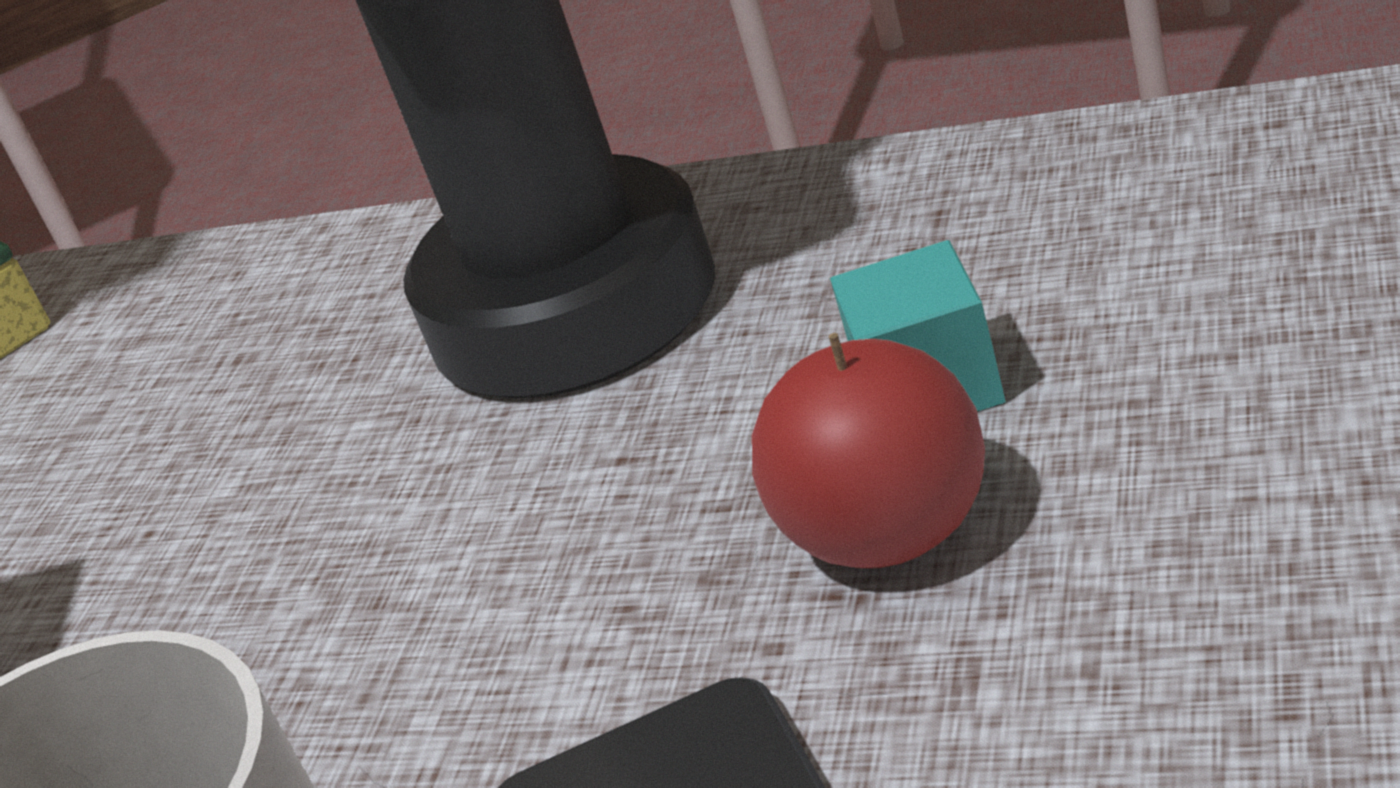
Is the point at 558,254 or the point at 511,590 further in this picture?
the point at 558,254

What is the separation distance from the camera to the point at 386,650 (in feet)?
1.812

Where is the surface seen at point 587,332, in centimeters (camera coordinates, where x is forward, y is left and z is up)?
(61.7, 3.5, 1.9)

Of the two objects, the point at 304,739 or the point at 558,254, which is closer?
the point at 304,739

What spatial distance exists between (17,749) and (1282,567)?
11.62 inches

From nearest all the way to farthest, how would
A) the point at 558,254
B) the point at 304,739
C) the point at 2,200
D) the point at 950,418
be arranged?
1. the point at 950,418
2. the point at 304,739
3. the point at 558,254
4. the point at 2,200

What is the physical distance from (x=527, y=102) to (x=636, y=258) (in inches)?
2.36

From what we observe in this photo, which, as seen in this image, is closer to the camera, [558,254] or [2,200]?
[558,254]

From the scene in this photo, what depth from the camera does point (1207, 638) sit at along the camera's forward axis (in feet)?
1.542

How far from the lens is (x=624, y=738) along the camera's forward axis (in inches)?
19.10

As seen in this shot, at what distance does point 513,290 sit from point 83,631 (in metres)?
0.167

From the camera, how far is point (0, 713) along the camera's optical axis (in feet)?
1.358

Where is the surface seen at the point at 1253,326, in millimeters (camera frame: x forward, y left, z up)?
(562, -157, 19)

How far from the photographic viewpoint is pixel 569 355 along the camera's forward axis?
2.036 feet

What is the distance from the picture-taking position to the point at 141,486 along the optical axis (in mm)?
658

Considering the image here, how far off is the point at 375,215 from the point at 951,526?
34.5 centimetres

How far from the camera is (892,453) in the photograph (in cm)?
48.8

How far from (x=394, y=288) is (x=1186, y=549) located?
1.092 feet

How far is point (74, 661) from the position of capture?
415mm

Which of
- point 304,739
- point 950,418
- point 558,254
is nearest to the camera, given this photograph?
point 950,418

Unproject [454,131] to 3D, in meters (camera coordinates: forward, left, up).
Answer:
(0.600, 0.074, 0.080)

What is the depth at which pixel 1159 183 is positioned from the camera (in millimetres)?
636

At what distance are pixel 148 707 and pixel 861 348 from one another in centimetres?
19.7
